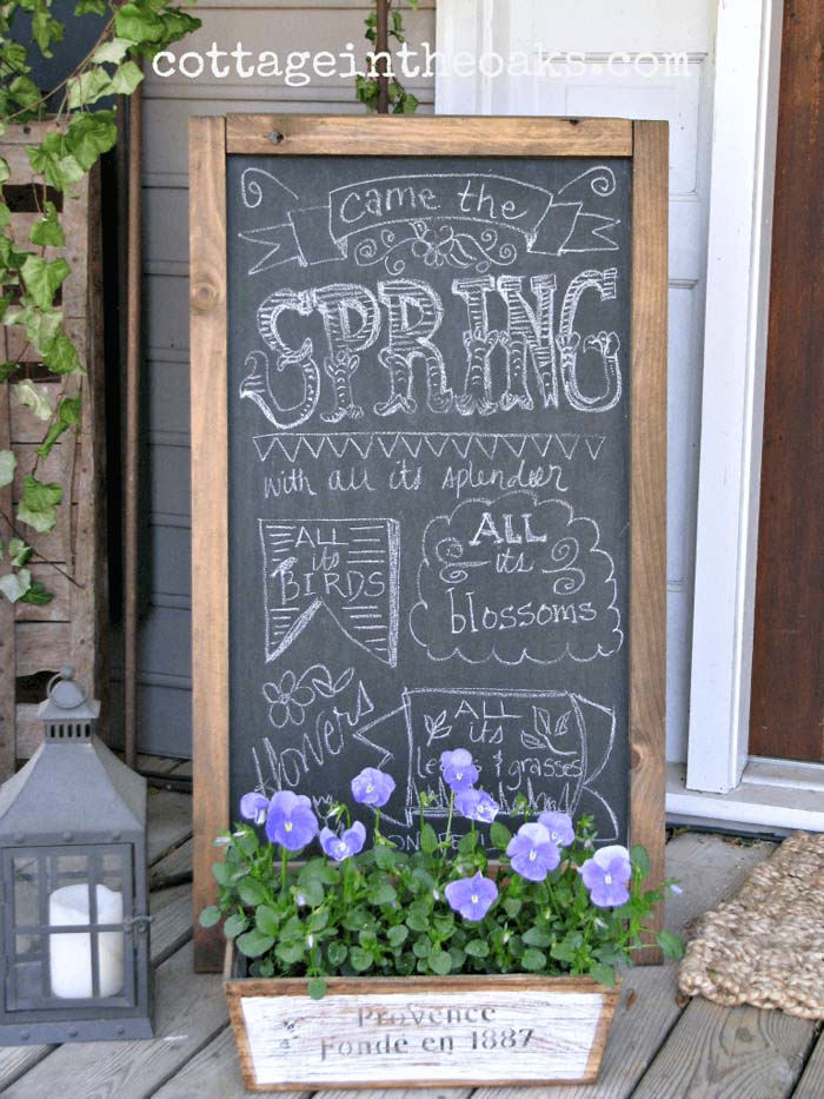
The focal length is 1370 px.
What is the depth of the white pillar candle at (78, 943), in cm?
206.8
